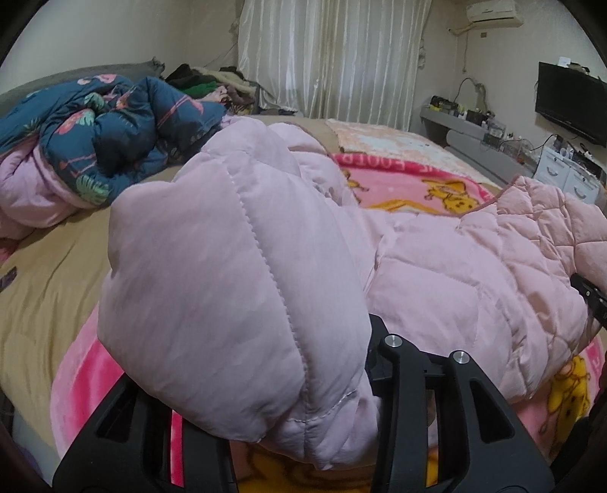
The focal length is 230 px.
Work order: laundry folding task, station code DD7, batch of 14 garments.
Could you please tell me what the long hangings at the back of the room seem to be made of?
Light-coloured fabric
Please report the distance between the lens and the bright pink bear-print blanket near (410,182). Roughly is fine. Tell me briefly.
Depth: 607mm.
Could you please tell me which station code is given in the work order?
The station code is DD7.
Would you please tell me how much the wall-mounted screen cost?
I'm afraid I can't tell its price from the photo.
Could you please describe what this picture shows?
A black gripper is at a pale pink quilted item above a bed with a bright pink cartoon-print blanket, in a bedroom with bunched-up bedding, pale curtains and a wall-mounted screen.
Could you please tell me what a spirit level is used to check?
Whether a surface is level or plumb
